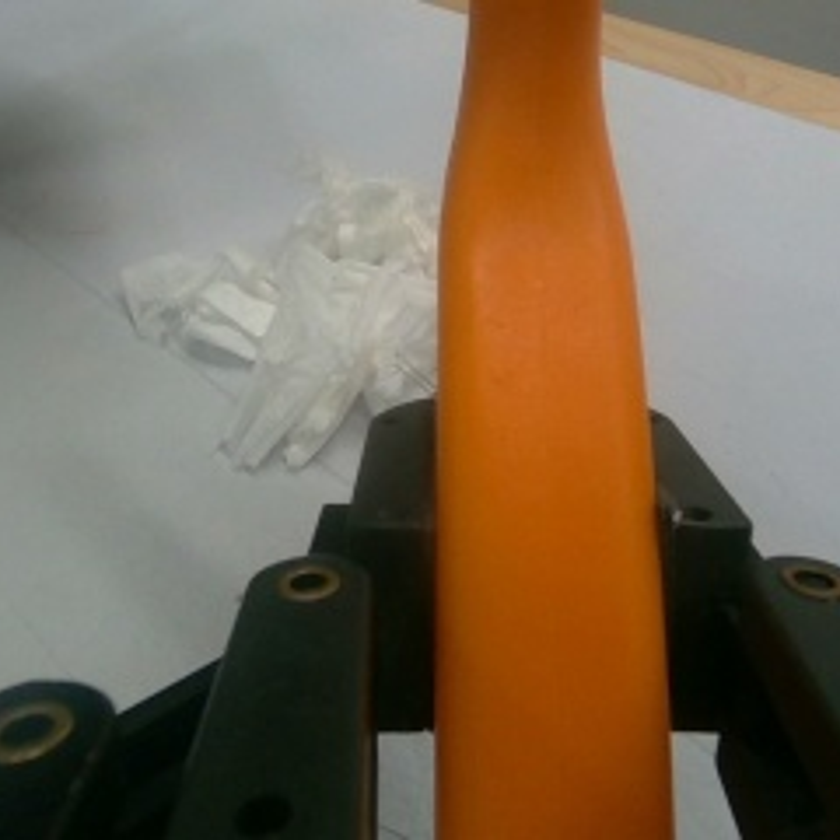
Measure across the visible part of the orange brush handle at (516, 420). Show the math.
Real size ≈ 2.2 cm
Endpoints: (437, 423), (644, 416)
Apparent size = √((644 - 437)² + (423 - 416)²) = 207 px
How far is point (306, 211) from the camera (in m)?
0.281
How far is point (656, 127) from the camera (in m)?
0.374
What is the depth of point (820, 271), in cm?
30.0
